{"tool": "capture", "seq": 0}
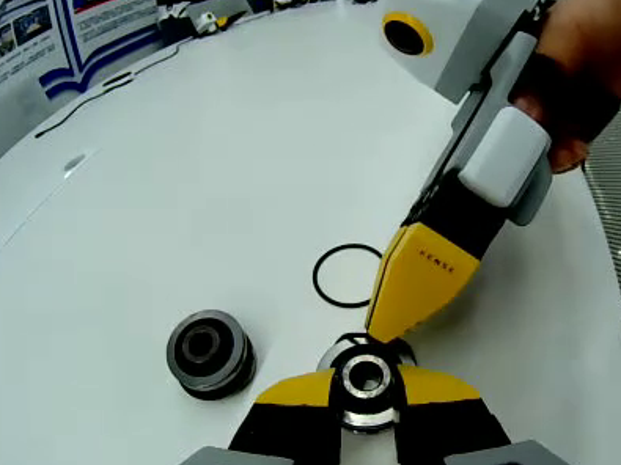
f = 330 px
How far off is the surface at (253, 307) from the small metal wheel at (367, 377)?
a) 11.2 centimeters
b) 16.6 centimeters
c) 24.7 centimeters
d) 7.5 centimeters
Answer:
d)
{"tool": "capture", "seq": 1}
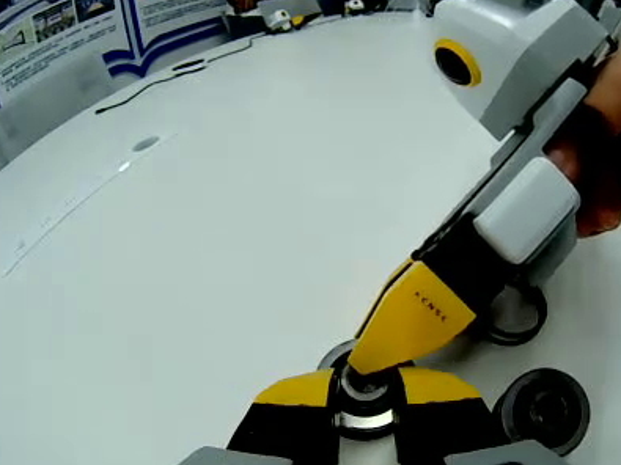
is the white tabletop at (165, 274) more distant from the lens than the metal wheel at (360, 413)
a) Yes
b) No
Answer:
a)
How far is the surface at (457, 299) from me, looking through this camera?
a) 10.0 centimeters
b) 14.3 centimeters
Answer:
a)
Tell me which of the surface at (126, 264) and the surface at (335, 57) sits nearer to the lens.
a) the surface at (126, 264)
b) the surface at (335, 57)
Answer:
a)
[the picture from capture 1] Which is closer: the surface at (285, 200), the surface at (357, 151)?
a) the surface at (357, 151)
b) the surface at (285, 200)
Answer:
b)
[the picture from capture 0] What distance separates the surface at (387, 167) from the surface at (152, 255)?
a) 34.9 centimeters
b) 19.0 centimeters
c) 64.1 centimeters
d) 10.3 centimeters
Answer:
b)
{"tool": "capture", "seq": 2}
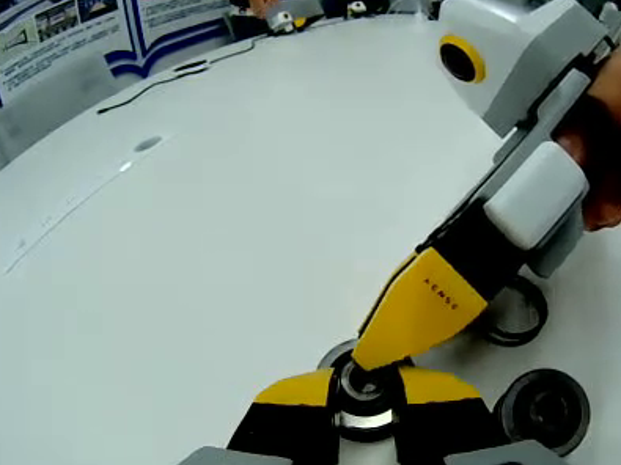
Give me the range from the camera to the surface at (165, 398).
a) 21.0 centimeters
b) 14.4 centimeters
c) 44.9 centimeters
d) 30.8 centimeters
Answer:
b)
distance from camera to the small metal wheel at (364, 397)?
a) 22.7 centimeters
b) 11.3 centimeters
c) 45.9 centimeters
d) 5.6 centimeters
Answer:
b)
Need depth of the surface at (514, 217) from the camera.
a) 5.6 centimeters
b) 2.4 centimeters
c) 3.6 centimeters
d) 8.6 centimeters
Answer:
d)
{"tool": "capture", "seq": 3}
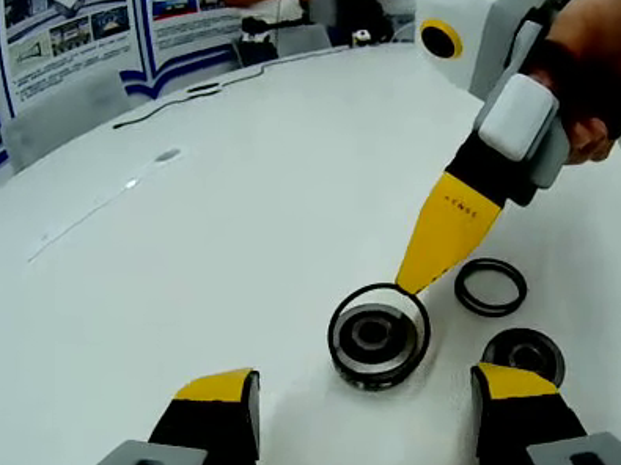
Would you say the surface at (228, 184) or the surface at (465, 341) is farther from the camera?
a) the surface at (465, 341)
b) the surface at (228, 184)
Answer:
b)
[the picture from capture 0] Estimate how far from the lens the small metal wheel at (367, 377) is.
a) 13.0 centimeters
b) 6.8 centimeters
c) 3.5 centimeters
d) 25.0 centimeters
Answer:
a)
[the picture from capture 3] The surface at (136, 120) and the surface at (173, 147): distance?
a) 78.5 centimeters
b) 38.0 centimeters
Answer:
b)
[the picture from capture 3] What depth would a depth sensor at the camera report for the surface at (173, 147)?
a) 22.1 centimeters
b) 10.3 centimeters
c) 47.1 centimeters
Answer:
c)
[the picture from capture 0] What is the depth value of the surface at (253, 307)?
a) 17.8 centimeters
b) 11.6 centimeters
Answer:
a)
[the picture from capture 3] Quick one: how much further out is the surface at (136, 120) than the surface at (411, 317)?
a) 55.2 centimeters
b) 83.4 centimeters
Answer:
a)
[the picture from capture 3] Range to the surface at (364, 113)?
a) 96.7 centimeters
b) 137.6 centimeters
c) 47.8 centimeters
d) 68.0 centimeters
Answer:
c)
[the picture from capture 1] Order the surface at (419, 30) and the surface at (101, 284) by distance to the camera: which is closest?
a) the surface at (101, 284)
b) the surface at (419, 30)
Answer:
a)
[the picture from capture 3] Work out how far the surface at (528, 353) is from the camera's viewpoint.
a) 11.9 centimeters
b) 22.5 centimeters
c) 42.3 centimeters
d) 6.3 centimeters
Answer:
a)
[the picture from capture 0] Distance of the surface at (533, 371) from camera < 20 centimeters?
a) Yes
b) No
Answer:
a)
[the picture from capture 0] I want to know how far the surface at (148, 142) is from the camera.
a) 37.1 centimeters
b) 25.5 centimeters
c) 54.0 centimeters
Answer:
a)
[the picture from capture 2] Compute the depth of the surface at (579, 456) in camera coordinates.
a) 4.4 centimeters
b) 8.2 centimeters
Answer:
b)
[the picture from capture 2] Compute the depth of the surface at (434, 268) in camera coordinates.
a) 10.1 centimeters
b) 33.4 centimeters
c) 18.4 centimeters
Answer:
a)
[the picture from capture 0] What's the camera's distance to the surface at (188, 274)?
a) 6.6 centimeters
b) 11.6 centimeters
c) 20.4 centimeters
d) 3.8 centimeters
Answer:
c)
